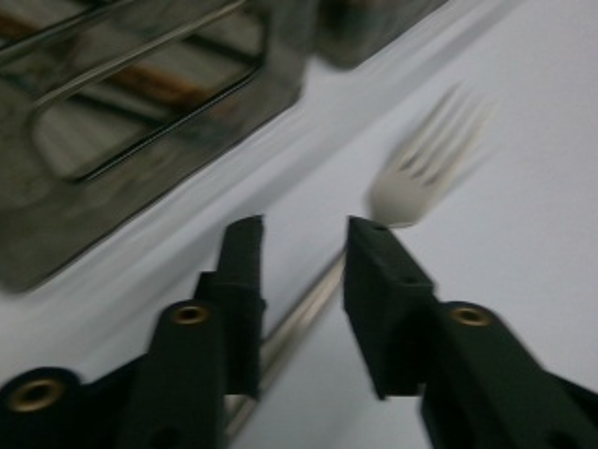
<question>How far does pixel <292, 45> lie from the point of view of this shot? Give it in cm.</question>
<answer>Somewhere near 16.1 cm.</answer>
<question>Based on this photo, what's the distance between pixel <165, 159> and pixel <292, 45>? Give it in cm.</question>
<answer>Just about 6.8 cm.</answer>
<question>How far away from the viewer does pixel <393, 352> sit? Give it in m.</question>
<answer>I'd say 0.078 m.</answer>
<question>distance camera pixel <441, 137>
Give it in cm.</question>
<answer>The camera is 18.9 cm from pixel <441, 137>.</answer>
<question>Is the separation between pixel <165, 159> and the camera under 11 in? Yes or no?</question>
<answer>yes</answer>
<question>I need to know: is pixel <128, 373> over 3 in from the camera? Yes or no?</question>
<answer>no</answer>
